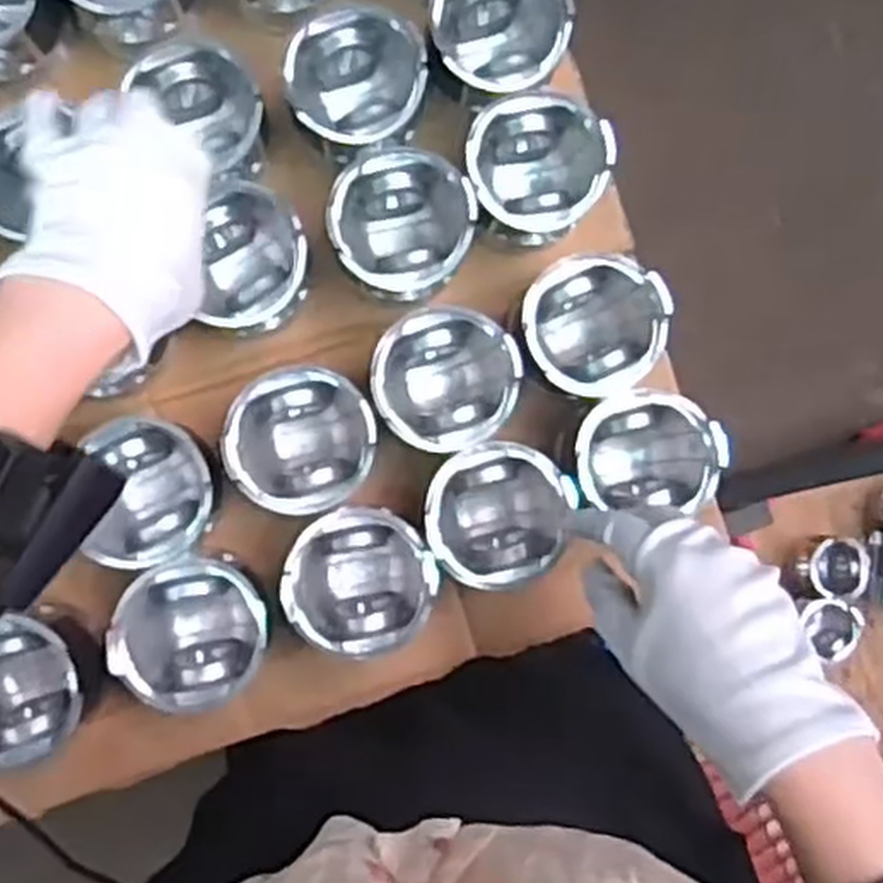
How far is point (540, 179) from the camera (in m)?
0.59
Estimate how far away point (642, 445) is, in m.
0.58
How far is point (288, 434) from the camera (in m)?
0.57
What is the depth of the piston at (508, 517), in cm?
60.5
